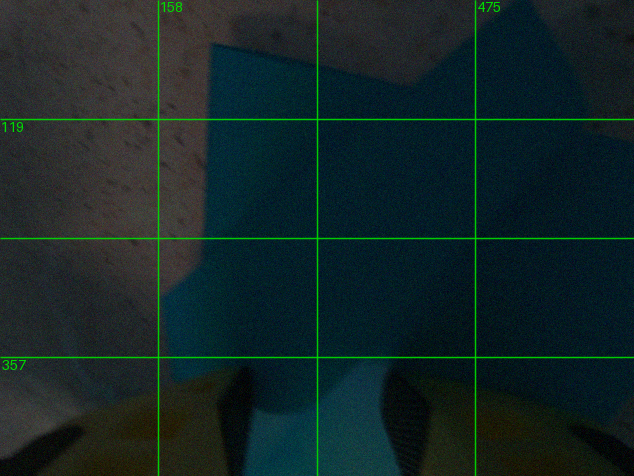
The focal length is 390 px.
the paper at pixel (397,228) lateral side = right
